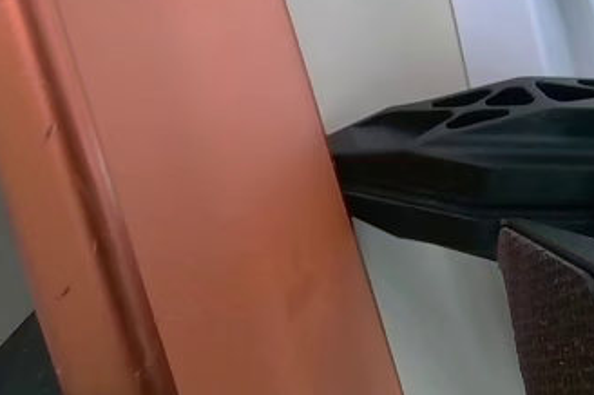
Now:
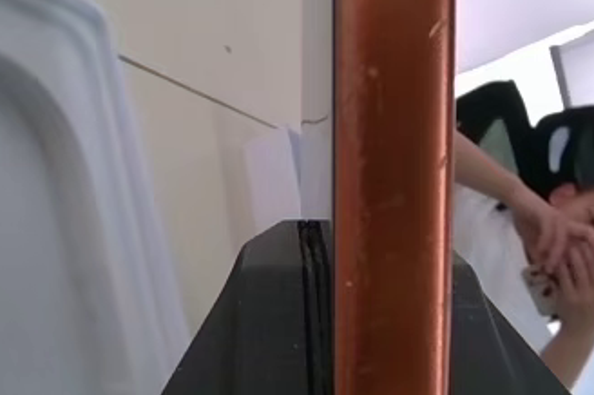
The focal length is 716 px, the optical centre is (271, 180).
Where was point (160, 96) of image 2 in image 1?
out of view
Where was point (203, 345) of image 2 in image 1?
on the gripper
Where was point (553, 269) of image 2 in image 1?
out of view
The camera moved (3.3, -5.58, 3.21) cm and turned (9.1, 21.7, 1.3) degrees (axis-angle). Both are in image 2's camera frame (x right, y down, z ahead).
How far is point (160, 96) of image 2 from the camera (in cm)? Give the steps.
Match in image 1: out of view, so can't triangulate
Depth ≈ 29.8 cm
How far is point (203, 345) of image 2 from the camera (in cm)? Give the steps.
Match in image 1: it moves with the camera, so can't triangulate
Depth ≈ 7.1 cm
